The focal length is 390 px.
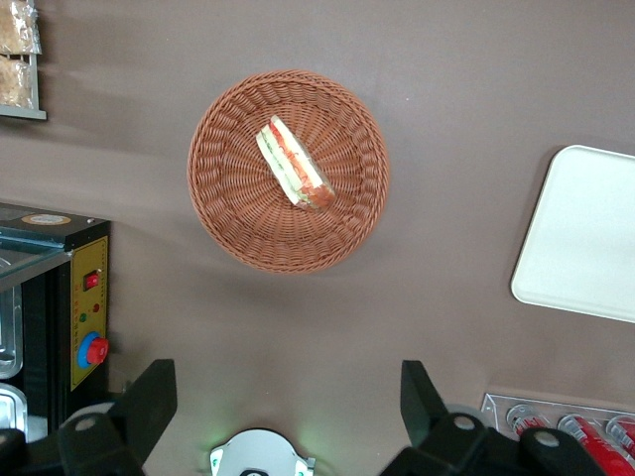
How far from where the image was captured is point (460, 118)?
1.922 ft

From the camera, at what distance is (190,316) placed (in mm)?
674

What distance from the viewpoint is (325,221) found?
0.614 metres

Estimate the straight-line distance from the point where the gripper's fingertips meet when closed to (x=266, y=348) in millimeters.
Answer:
547

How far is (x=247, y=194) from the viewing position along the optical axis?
606 millimetres

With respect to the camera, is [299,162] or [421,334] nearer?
[299,162]

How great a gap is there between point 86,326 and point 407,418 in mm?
615

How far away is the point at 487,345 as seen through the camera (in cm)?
68.0

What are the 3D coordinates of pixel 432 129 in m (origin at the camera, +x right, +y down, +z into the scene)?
(0.172, -0.175, 0.590)

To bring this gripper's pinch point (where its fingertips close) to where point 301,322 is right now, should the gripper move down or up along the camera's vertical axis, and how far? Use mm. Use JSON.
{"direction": "down", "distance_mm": 87}

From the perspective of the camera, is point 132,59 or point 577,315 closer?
point 132,59

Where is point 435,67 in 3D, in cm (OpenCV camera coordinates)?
(17.1, -26.0, 56.8)

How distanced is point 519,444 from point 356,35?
581mm

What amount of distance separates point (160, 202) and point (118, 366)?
0.320 m

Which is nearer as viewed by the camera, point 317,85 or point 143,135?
point 317,85

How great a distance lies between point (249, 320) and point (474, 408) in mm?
447

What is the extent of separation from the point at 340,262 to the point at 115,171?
0.392m

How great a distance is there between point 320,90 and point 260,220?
217mm

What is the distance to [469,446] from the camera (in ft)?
0.311

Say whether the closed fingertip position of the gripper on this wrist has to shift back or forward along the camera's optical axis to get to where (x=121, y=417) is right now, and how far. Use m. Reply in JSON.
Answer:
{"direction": "back", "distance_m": 0.051}

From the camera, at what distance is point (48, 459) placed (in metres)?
0.097

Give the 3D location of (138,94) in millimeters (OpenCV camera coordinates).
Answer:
(-277, -226, 583)

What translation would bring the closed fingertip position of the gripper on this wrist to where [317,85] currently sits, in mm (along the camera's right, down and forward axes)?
(9, -267, 360)

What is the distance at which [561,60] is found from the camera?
22.21 inches

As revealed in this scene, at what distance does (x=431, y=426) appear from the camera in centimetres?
11.2

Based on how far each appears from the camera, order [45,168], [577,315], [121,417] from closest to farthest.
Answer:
[121,417], [45,168], [577,315]

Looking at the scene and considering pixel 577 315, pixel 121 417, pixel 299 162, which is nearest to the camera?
pixel 121 417
